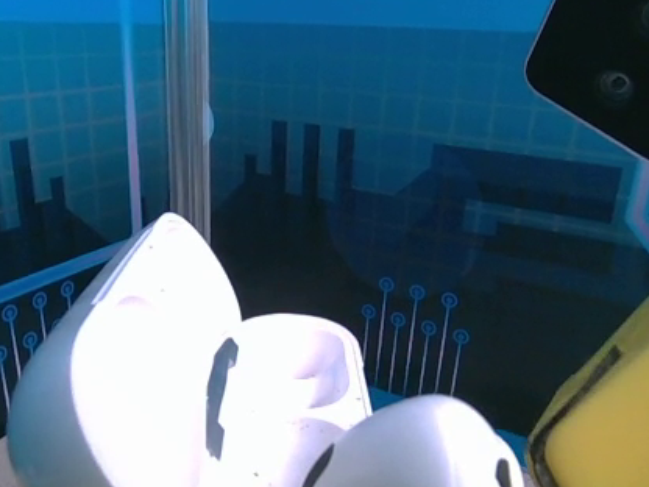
depth order point column 434, row 294 vs the glossy white clamshell charging case at column 248, row 412 - farther	point column 434, row 294
point column 41, row 50 z-depth (centimetres)	57
less depth (point column 599, row 406 vs point column 290, row 273)	point column 599, row 406
viewer distance to point column 579, row 94 (centimetres)	14
sensor-to-point column 139, row 283 distance (centimetres)	7
est. distance point column 41, row 50 to the glossy white clamshell charging case at column 248, row 412 (centimetres)	59
